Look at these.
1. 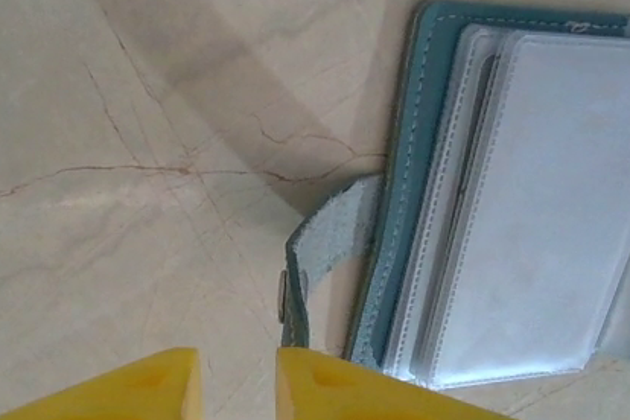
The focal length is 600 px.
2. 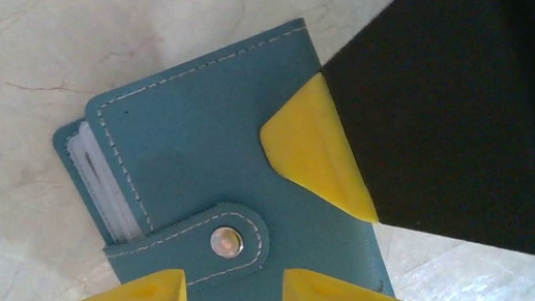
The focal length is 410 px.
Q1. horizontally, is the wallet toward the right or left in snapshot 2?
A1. left

